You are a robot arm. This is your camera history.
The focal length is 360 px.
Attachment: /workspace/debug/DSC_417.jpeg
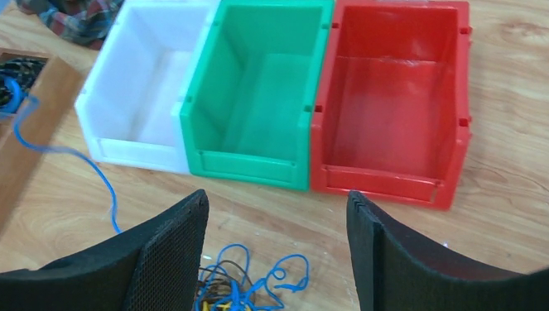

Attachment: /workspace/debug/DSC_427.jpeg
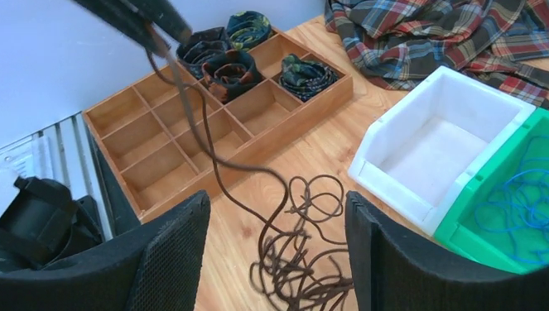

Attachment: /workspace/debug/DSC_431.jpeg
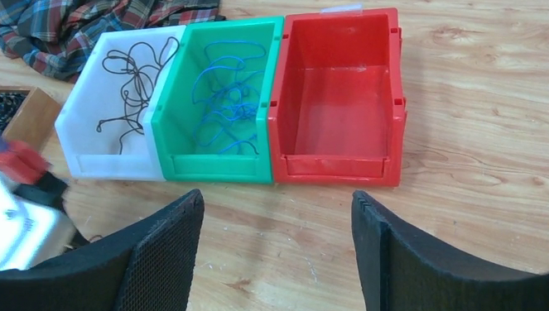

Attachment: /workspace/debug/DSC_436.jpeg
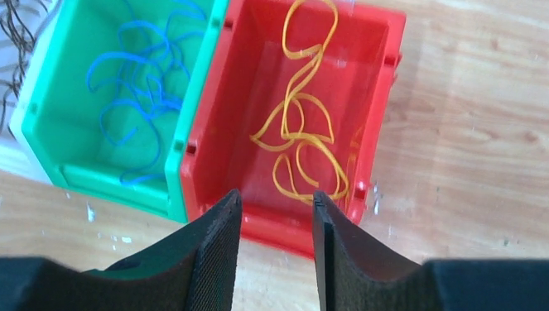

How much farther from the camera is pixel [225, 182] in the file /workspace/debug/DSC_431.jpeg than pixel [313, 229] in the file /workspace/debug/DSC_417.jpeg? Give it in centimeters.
6.3 centimetres
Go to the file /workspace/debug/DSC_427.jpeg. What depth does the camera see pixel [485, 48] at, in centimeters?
approx. 53.3 centimetres
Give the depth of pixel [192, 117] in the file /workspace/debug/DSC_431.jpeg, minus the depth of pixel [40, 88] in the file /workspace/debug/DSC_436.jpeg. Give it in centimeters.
16.0 centimetres
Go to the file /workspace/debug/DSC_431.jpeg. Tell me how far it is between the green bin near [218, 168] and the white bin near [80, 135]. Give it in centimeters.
approx. 17.8 centimetres
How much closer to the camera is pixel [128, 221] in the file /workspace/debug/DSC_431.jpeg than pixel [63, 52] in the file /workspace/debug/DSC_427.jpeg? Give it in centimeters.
17.8 centimetres
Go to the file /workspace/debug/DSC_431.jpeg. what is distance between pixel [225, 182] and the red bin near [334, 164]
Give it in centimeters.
approx. 13.1 centimetres
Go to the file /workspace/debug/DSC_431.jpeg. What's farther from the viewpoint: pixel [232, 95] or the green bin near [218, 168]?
pixel [232, 95]
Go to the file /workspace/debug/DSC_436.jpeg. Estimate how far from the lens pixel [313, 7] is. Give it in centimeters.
approx. 23.9 centimetres
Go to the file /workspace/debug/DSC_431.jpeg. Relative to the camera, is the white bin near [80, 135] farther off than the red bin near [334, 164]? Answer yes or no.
yes
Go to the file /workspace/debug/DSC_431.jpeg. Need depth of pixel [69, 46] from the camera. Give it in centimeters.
approx. 54.0 centimetres
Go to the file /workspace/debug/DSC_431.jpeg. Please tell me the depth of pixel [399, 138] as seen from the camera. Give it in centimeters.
approx. 30.3 centimetres
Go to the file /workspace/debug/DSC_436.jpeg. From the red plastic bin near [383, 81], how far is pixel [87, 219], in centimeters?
approx. 28.1 centimetres
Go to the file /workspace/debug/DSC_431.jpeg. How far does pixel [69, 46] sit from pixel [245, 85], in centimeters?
approx. 28.8 centimetres
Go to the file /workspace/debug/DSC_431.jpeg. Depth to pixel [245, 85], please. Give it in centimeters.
approx. 45.9 centimetres
